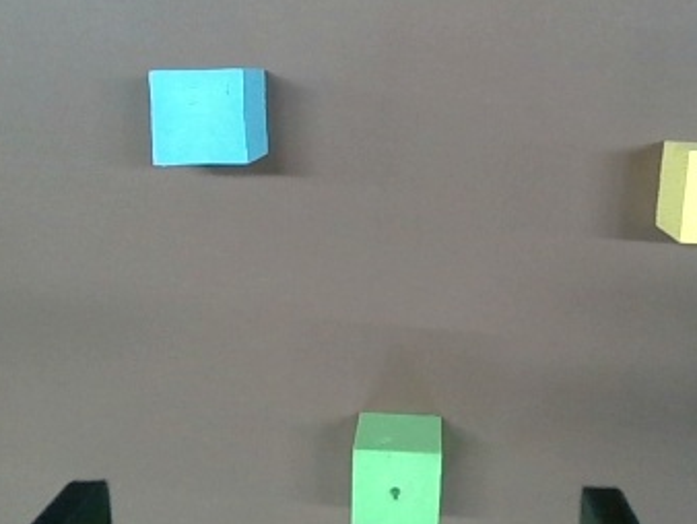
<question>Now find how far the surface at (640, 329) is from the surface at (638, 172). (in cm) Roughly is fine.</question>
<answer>11 cm</answer>
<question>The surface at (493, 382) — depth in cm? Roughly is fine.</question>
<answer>59 cm</answer>
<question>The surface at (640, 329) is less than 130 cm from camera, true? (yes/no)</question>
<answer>yes</answer>
